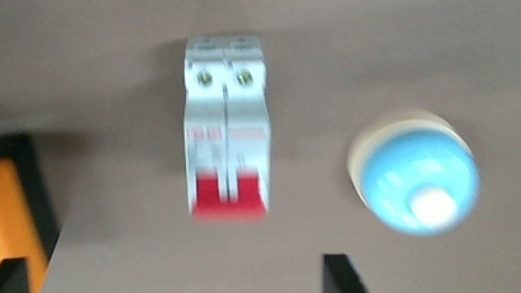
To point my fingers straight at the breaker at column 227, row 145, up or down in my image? up
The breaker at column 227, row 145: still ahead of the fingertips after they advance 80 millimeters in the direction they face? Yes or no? No.
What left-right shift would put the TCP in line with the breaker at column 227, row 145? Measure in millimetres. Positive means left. -19
